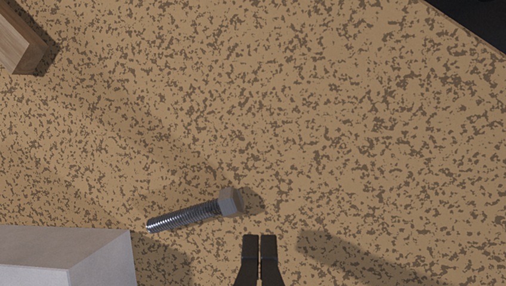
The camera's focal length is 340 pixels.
* **in-plane offset from the gripper's centerline to the surface at (x=372, y=77):** 6 cm right, 8 cm up
* **the bolt near (x=222, y=205) relative offset (hand frame):** 2 cm left, 1 cm up, 2 cm forward
* **closer object to fingertips the surface at (x=73, y=167) vs the surface at (x=89, y=238):** The surface at (x=89, y=238)
* **the surface at (x=372, y=77) forward distance from tips along the tool axis:** 3 cm
